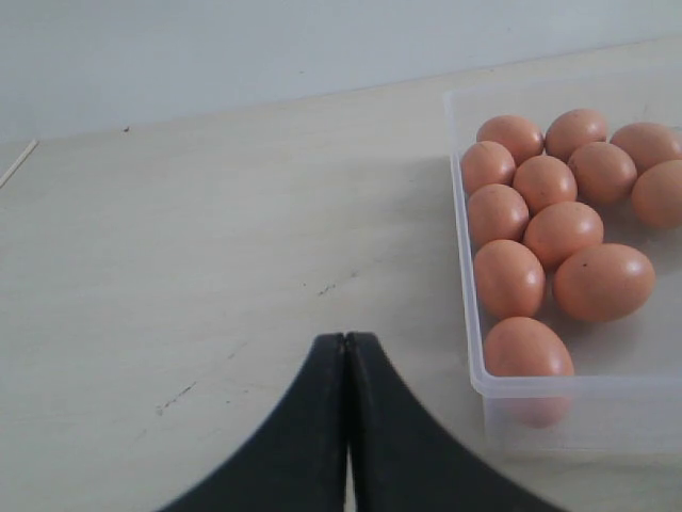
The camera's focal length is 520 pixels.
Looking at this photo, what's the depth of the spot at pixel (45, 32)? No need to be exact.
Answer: Roughly 0.60 metres
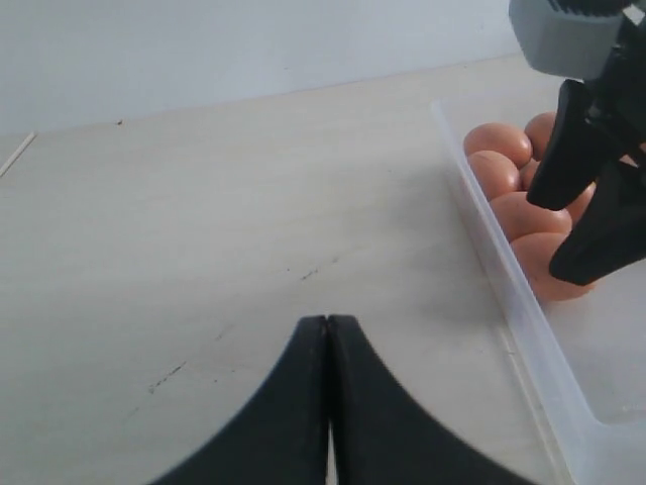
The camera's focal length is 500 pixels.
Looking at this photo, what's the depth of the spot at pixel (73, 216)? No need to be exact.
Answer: Roughly 0.48 metres
